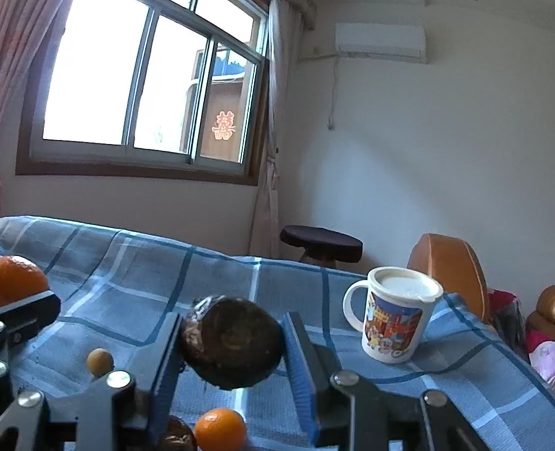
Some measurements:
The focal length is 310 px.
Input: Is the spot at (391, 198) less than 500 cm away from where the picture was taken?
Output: Yep
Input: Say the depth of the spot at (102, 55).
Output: 119 cm
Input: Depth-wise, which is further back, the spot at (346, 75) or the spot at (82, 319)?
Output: The spot at (346, 75)
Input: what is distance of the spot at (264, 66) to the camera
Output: 231 cm
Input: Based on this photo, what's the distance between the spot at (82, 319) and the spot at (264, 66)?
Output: 249 cm
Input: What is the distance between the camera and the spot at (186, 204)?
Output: 188 cm
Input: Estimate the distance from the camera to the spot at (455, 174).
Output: 209 cm
